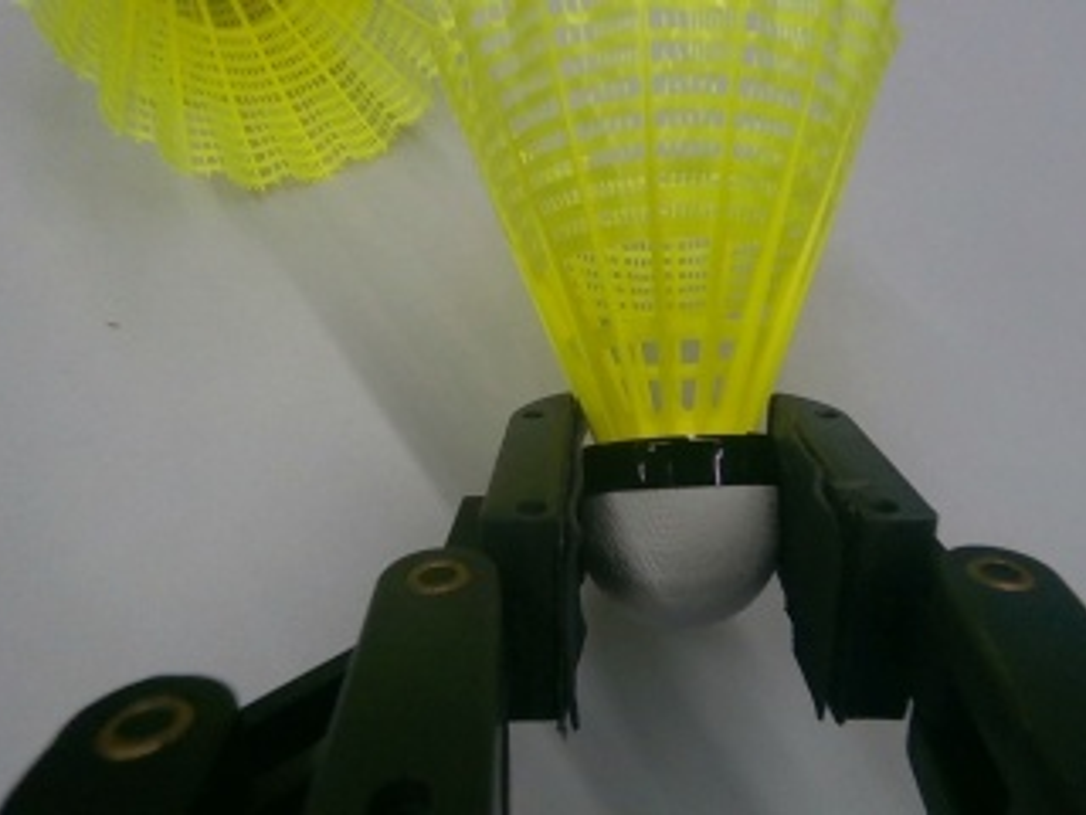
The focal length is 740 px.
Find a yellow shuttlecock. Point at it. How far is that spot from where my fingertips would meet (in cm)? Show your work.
Where the fingertips would meet: pixel (668, 450), depth: about 11.2 cm
Yellow shuttlecock: pixel (273, 89), depth: about 14.5 cm
Forward = object depth - fingertip depth = 14.5 - 11.2 = 3.3 cm
Right of the fingertips: about -7.5 cm
Down from the fingertips: about -6.9 cm
Straight-line distance = sqrt(forward^2 + right^2 + down^2) = sqrt(3.3^2 + (-7.5)^2 + (-6.9)^2) = 10.7 cm
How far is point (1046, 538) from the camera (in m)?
0.14
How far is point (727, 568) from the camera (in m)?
0.09
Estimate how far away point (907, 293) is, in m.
0.15
